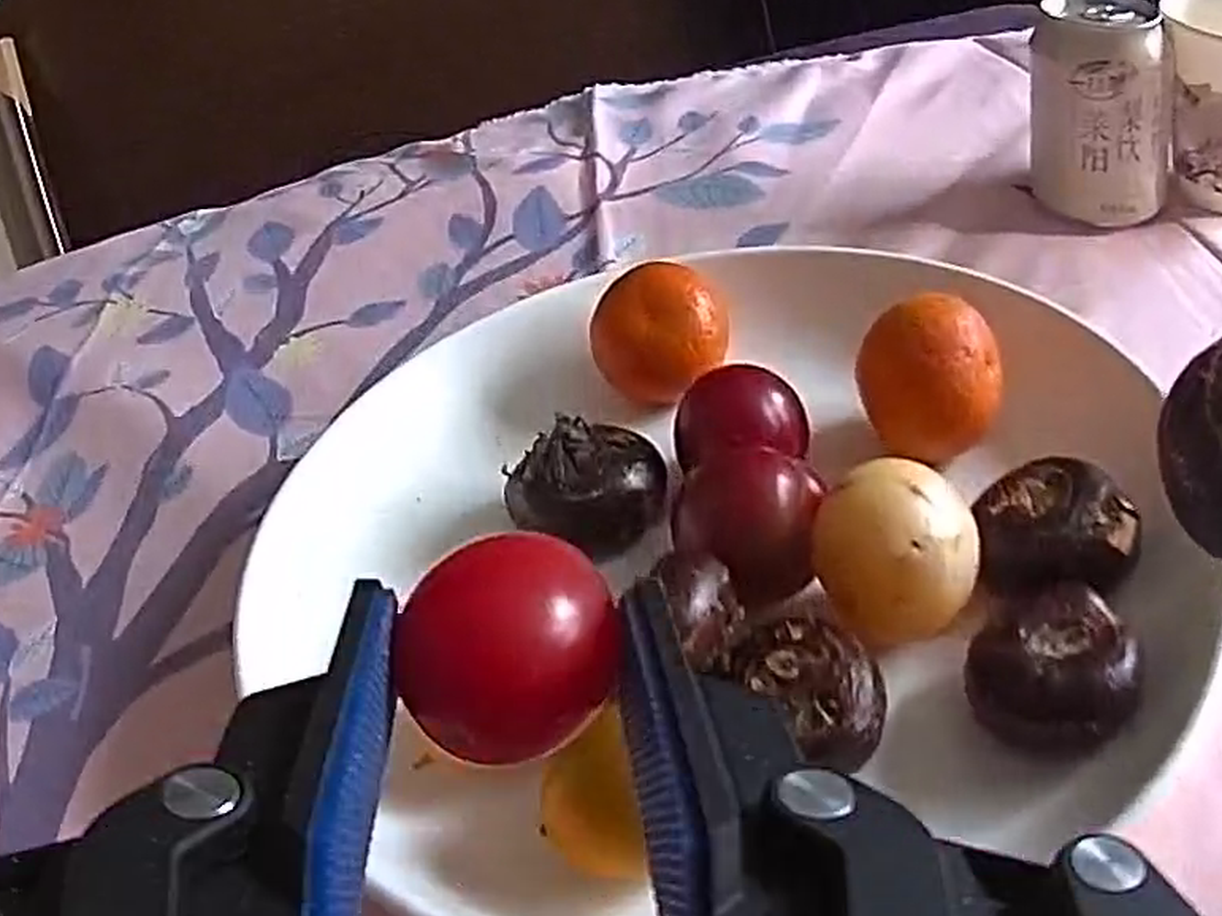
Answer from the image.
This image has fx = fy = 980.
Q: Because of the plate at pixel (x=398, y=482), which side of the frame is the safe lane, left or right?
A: Right.
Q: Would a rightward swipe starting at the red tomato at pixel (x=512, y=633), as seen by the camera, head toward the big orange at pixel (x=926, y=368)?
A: Yes.
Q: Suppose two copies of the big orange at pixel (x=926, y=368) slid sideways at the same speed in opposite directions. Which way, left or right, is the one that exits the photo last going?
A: Left.
